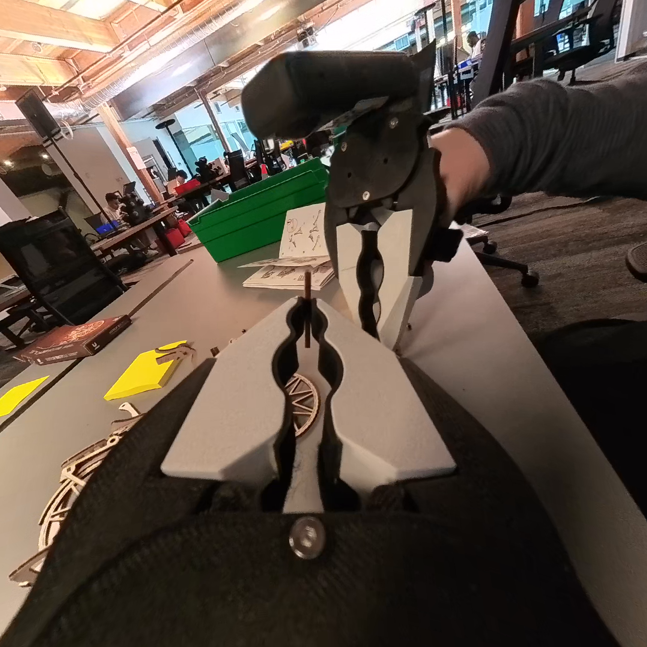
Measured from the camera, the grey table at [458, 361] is 0.212 m away.
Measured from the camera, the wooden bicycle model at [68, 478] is 0.184 m away.
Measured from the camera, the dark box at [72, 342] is 0.497 m away.
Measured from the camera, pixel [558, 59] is 3.421 m away.
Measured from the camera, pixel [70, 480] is 0.183 m away.
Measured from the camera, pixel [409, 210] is 0.192 m away.
